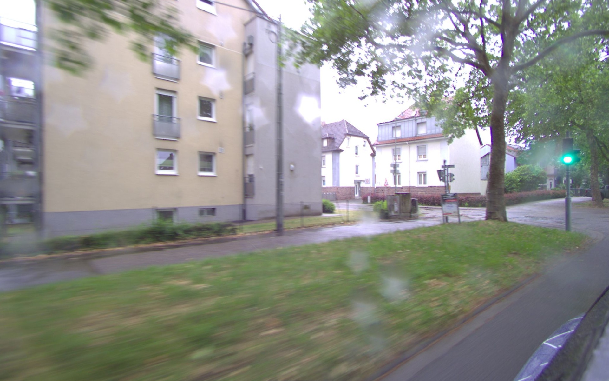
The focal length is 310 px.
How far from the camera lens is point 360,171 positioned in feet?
165

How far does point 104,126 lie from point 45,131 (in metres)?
1.96

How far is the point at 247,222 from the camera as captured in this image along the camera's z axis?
53.0 ft

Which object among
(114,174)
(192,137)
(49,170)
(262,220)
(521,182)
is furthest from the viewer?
(521,182)

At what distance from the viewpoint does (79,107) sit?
12692 mm

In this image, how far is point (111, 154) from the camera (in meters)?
13.4

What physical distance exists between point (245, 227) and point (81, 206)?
259 inches

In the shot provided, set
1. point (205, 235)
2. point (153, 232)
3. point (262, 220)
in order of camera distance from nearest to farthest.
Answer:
point (153, 232), point (205, 235), point (262, 220)

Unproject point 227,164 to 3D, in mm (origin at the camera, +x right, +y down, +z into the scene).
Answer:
(-3902, -1158, 16929)

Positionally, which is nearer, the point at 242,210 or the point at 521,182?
the point at 242,210

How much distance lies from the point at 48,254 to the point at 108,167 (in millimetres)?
6133

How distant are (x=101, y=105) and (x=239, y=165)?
270 inches

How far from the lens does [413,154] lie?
3775 cm

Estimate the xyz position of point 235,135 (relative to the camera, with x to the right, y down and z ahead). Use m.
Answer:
(-3.55, -2.69, 17.26)

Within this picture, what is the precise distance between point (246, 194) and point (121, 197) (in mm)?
6208

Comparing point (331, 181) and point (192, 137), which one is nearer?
point (192, 137)

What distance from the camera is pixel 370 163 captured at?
172 ft

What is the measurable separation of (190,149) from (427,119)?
101ft

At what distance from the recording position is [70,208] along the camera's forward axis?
40.9 feet

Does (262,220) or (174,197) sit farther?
(262,220)

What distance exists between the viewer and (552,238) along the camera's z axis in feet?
27.4

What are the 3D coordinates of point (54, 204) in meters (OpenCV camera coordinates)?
(-9.48, 0.66, 12.14)

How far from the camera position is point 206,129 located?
16192 mm
